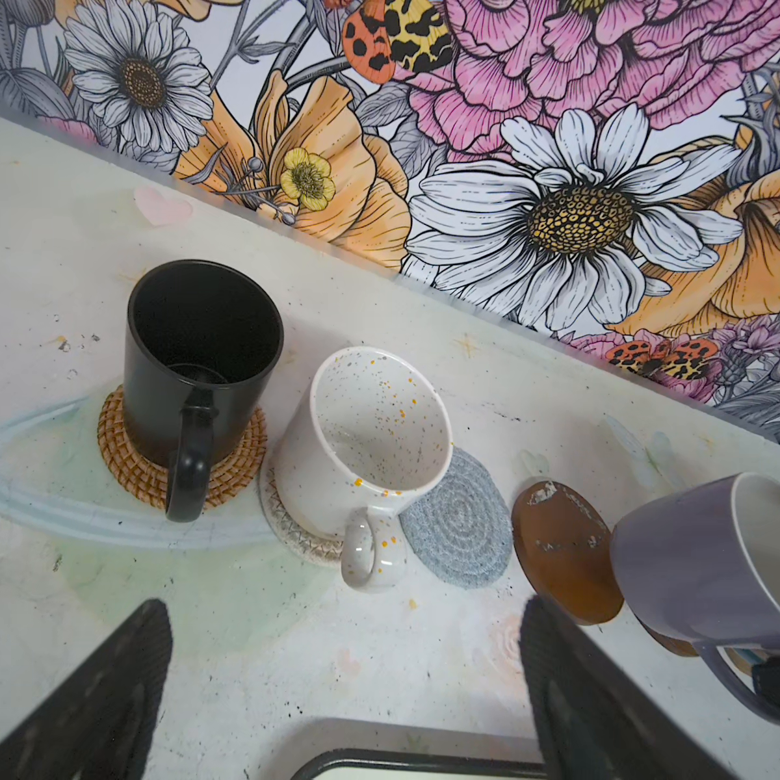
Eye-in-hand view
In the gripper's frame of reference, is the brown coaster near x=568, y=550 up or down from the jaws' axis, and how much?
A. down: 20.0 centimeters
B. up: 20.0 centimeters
A
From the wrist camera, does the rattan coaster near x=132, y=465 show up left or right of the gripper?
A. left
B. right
A
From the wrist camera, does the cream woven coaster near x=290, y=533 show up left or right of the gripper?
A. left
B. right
A
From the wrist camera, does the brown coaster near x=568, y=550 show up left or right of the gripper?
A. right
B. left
A
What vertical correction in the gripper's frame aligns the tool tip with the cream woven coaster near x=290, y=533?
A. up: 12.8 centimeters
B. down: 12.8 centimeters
B
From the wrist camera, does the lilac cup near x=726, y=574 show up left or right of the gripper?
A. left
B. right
B
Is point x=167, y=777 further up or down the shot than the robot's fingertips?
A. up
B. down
B
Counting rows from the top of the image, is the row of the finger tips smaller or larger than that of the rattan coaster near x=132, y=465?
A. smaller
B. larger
B
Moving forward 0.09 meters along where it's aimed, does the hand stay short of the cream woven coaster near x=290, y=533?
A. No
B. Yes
B
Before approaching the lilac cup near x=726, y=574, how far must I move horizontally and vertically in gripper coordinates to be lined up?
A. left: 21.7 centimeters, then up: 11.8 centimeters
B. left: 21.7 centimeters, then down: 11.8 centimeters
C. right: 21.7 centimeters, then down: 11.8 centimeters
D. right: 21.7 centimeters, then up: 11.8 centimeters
C
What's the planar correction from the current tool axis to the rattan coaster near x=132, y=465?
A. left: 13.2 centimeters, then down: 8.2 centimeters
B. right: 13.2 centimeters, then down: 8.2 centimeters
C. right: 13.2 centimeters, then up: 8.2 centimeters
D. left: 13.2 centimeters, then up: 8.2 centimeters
A
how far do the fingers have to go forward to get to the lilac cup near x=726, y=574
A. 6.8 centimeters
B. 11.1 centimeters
B
